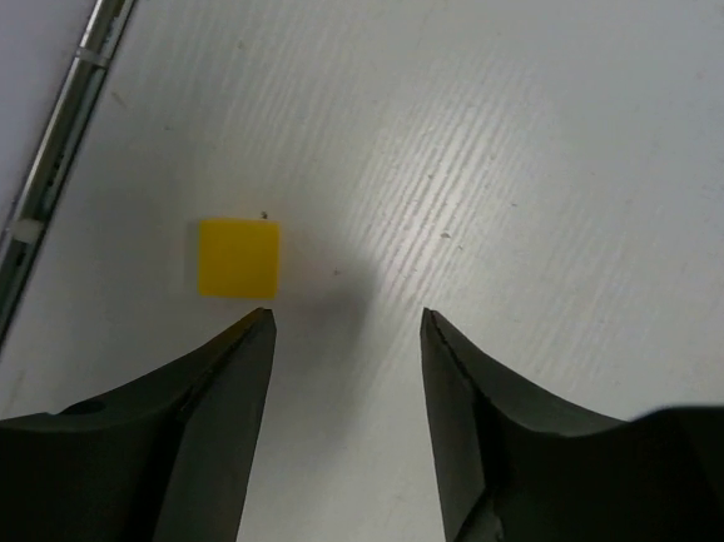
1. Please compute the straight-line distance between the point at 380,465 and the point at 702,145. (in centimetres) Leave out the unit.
18.8
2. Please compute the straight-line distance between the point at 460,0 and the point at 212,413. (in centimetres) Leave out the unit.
16.5
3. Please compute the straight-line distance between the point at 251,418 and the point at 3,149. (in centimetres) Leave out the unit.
13.0
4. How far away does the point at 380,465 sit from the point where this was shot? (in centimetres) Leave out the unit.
20.5
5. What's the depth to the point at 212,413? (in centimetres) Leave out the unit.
9.1
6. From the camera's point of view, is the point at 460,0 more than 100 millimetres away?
yes
